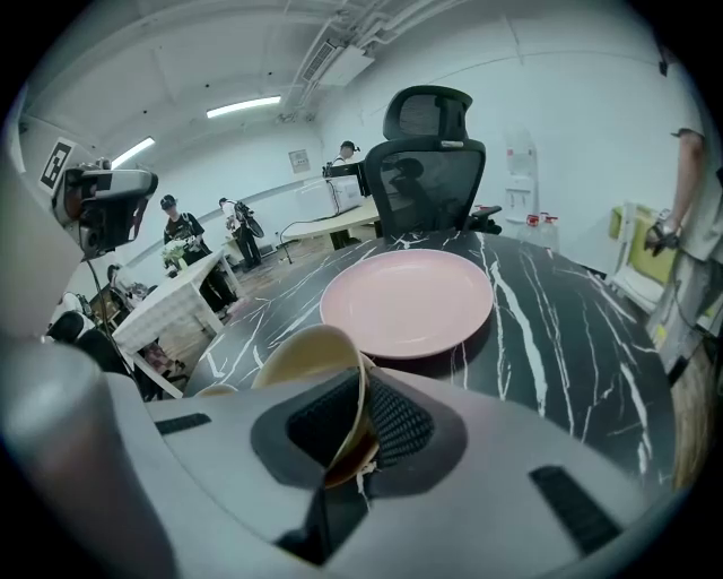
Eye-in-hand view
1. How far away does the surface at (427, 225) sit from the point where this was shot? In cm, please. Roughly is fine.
63
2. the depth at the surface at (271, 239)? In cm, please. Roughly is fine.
403
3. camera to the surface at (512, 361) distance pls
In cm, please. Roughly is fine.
14
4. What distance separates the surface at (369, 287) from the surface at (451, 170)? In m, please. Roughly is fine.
0.52
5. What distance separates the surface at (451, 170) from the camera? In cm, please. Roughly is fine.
48
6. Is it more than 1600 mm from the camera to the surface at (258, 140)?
yes
